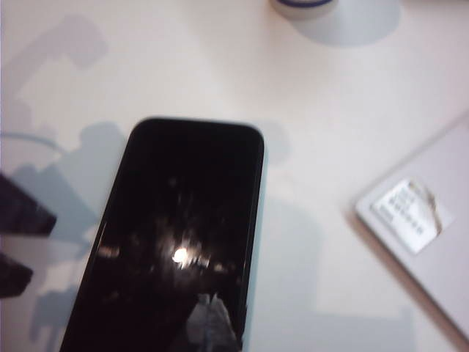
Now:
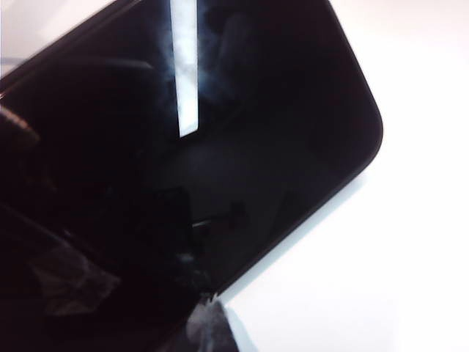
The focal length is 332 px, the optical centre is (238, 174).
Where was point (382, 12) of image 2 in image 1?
[266, 84]
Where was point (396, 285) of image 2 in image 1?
[274, 253]
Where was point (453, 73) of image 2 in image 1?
[309, 121]
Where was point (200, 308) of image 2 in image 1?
on the gripper
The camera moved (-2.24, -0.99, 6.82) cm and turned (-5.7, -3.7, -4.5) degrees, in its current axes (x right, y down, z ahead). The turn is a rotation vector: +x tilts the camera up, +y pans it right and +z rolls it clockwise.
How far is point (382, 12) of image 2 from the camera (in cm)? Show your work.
Match in image 1: (266, 84)
Lens distortion: small
Without the rotation = (266, 84) rotated by (5.7, 3.7, 4.5) degrees = (298, 50)
Parallax in x = 298 - 382 = -84 px
Pixels from centre = 298 - 238 = 60 px
Depth = (focal length * move right - pixels from centre * move ahead) / parallax = (332 * (-2.24) - 60 * 6.82) / (-84) = (-743.68 - 409.2) / (-84) = -1152.88 / (-84) = 13.7 cm
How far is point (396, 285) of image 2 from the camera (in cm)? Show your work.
Match in image 1: (274, 253)
Lens distortion: small
Without the rotation = (274, 253) rotated by (5.7, 3.7, 4.5) degrees = (290, 223)
Parallax in x = 290 - 396 = -106 px
Pixels from centre = 290 - 238 = 52 px
Depth = (focal length * move right - pixels from centre * move ahead) / parallax = (332 * (-2.24) - 52 * 6.82) / (-106) = (-743.68 - 354.64) / (-106) = -1098.32 / (-106) = 10.4 cm
